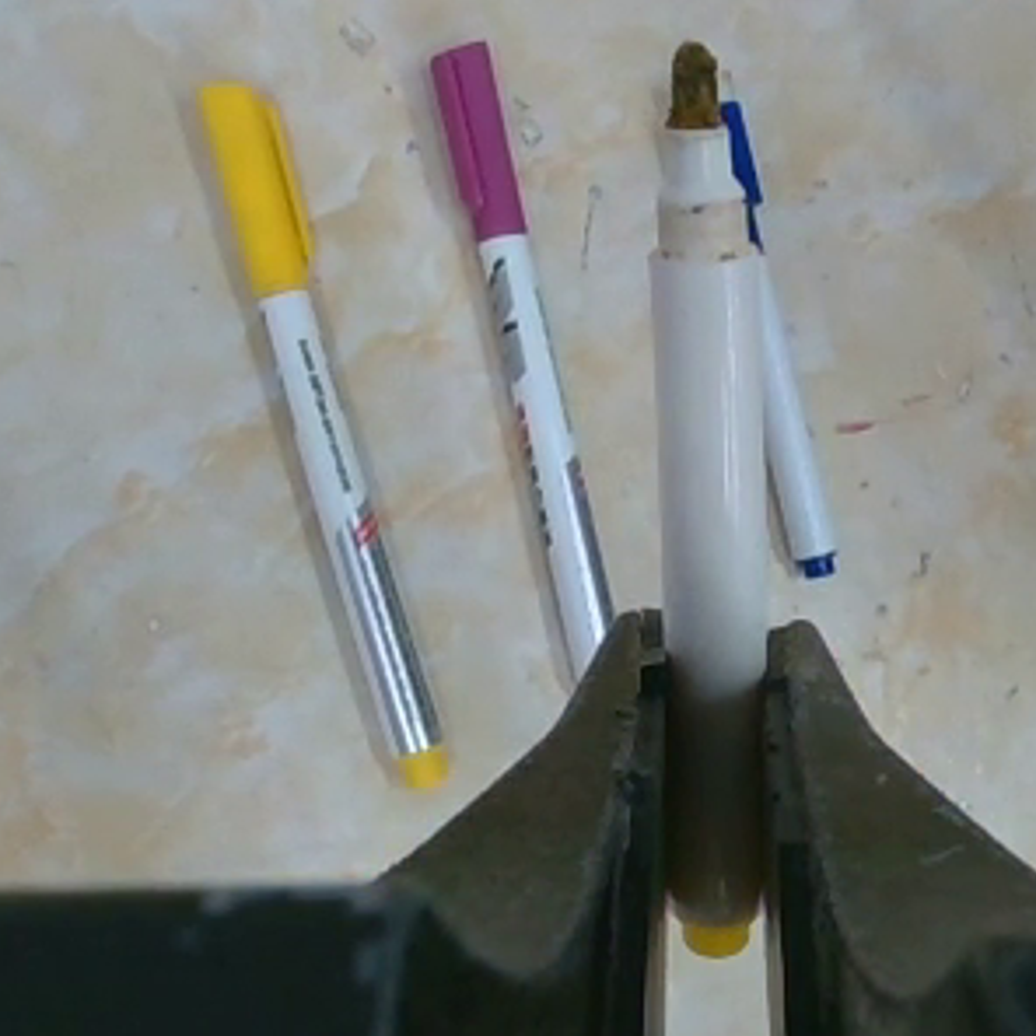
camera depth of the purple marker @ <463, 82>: 27.5 cm
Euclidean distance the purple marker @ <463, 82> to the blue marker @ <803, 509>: 11.3 cm
